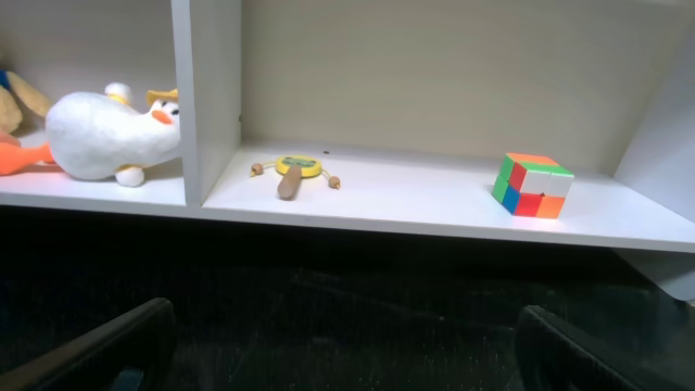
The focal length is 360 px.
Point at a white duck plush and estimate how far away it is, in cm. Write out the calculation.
Position in the image: (110, 140)
Endpoints: (112, 84), (112, 175)
Apparent size = 175 - 84 = 91 px
Physical size ~ 8.3 cm
Depth = focal length * physical size / apparent size = 360 * 8.3 / 91 = 32.8 cm
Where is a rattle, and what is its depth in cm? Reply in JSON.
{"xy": [295, 166], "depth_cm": 37.6}
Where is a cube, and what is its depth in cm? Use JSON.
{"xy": [534, 183], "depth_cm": 34.8}
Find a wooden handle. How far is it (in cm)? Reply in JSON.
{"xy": [288, 186], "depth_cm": 33.7}
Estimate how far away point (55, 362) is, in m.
0.064
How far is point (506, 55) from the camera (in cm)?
43.0
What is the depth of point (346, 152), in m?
0.449
